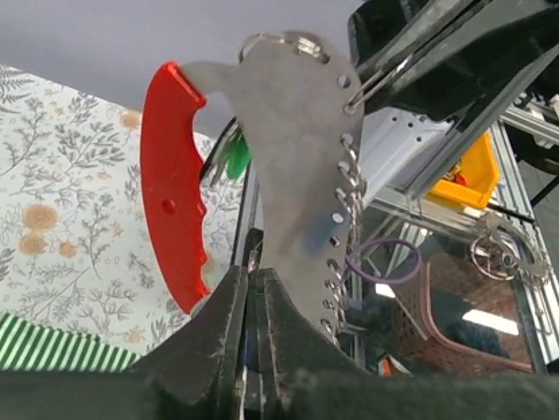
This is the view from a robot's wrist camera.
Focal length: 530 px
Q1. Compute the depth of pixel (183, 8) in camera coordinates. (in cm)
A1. The depth is 73.0 cm.

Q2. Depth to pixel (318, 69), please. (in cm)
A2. That's 15.3 cm.

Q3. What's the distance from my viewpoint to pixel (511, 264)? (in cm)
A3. Depth: 91.4 cm.

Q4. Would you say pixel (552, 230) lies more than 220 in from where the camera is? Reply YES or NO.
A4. NO

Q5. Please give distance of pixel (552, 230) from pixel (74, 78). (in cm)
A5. ~263.0 cm

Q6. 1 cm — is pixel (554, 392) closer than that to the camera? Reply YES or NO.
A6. NO

